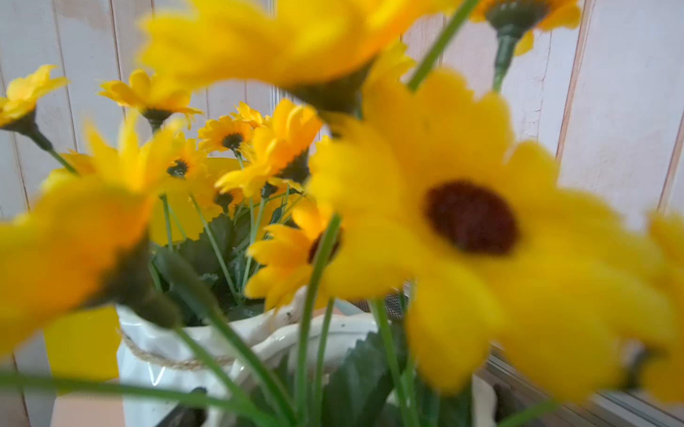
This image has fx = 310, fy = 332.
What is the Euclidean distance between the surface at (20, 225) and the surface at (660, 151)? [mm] Around 360 mm, point to point.
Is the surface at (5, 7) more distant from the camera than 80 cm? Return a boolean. False
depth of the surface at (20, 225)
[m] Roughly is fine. About 0.04 m from the camera.
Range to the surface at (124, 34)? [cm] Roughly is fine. The camera is 50 cm from the surface at (124, 34).
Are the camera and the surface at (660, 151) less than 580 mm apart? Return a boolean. True
